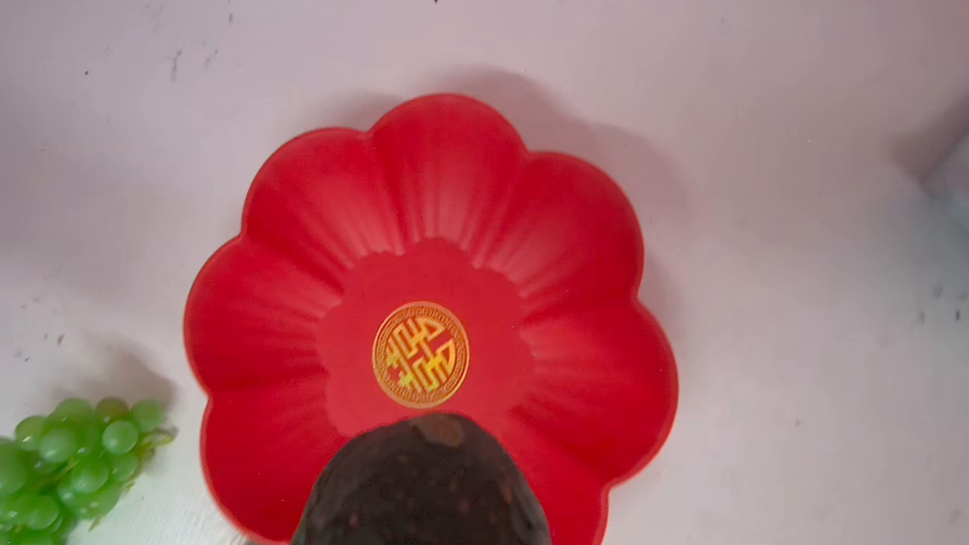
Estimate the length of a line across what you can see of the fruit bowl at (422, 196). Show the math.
Real size: about 25.5 cm
Edges: (186, 303), (670, 347)
Apparent size = sqrt((670 - 186)^2 + (347 - 303)^2) = 486 px
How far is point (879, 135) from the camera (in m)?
0.267
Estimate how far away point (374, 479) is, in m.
0.074
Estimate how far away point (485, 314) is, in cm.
28.8
